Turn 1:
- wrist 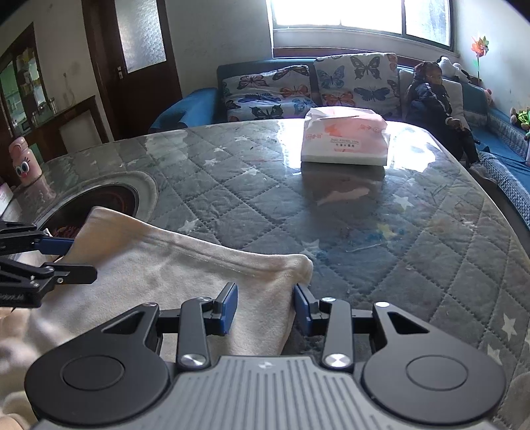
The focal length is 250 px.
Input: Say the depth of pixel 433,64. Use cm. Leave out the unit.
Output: 113.0
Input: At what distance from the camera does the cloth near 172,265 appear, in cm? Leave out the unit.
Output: 20.7
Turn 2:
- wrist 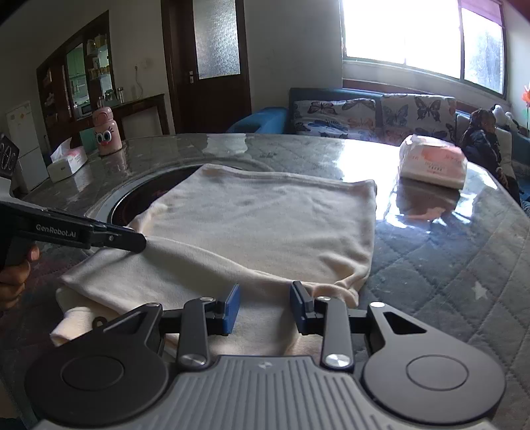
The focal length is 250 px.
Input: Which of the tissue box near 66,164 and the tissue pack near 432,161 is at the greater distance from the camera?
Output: tissue box
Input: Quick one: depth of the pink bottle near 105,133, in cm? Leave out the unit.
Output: 60.0
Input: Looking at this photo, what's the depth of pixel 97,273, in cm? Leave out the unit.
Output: 19.2
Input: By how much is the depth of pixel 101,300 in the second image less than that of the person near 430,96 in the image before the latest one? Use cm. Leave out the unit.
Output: 93.2
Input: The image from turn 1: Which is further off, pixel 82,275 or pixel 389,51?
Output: pixel 389,51
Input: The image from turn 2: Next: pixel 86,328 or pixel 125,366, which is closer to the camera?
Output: pixel 125,366
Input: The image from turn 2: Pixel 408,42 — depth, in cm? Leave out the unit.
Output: 169.8
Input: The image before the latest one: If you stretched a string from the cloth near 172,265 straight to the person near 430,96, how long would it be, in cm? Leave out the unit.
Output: 165.3
